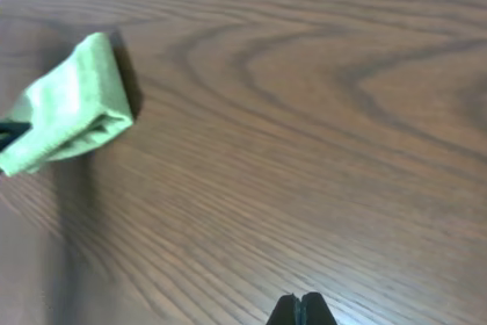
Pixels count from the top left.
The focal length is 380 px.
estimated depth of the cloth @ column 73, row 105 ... 405mm.
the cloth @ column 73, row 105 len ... 162mm.
